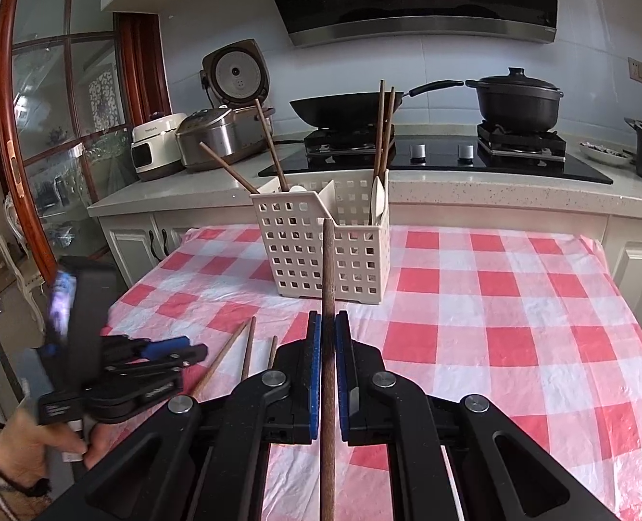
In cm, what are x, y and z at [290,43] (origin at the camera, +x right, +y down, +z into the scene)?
(-11.8, -81.0, 89.0)

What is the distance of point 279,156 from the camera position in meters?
0.849

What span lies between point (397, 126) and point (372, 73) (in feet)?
0.698

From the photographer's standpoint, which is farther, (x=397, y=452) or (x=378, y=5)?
(x=378, y=5)

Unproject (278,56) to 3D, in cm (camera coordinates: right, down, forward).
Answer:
(-16.6, -77.5, 93.5)

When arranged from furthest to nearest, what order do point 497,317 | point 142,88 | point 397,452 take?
point 142,88
point 497,317
point 397,452

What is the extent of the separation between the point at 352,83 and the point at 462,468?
110.3cm

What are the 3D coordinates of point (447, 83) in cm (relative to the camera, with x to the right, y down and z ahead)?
(35.8, -50.0, 67.8)

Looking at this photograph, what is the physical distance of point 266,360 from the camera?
11.99 inches

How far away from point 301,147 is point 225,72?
451 mm

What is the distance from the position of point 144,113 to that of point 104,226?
642mm

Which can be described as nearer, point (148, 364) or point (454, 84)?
point (148, 364)

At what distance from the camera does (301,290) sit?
1.256 ft

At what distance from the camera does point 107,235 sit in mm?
918

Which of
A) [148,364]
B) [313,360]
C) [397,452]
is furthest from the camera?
[148,364]

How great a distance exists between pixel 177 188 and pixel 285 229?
544mm

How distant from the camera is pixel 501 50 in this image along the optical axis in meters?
0.673

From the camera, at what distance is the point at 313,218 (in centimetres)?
31.8

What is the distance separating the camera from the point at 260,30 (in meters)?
0.884

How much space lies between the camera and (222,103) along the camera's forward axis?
3.345 ft

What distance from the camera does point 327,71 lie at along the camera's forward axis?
3.018 feet

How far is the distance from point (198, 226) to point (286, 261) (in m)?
0.444

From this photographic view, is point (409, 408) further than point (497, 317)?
No
